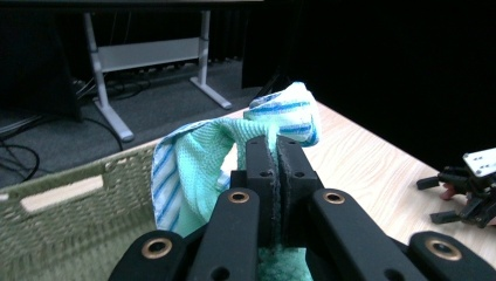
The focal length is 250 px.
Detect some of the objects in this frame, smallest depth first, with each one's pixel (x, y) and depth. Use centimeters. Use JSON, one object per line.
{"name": "green plastic basket", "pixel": [76, 223], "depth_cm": 33.9}
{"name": "white metal desk frame", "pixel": [123, 56], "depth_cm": 158.3}

